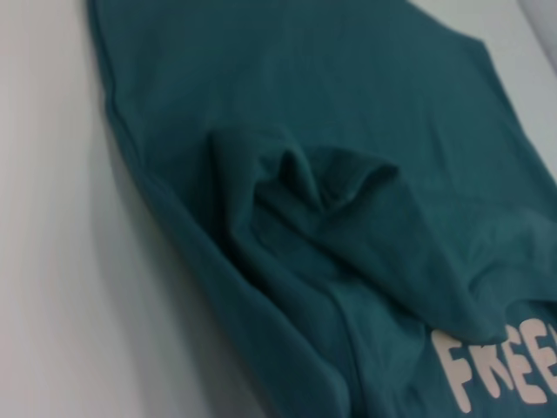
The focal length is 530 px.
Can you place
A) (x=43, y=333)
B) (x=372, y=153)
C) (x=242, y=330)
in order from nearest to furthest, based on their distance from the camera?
1. (x=43, y=333)
2. (x=242, y=330)
3. (x=372, y=153)

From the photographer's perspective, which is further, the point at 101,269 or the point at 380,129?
the point at 380,129

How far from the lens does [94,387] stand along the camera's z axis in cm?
17.2

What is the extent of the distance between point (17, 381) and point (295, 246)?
13.5 centimetres

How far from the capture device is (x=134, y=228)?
0.21 metres

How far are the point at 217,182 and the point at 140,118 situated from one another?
0.143ft

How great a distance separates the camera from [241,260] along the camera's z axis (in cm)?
23.2

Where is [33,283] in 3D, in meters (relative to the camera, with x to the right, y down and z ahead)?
(-0.078, 0.023, 0.175)

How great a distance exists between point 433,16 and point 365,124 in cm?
28.5

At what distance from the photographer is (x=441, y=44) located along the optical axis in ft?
1.78

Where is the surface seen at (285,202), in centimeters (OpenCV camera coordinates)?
(0.7, -0.5, 26.3)

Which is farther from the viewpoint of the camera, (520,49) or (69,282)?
(520,49)

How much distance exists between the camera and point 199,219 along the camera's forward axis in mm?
228

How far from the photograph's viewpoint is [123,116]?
0.743ft

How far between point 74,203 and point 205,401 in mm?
88

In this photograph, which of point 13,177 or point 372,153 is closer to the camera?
point 13,177

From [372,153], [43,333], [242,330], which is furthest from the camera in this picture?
[372,153]

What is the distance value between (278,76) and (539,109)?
533mm

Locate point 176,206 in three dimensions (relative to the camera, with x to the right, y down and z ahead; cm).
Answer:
(-4.0, -0.2, 21.8)

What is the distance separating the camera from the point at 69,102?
0.22 metres

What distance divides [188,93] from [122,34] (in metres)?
0.04

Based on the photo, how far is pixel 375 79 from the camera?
412 mm

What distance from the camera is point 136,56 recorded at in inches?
9.83
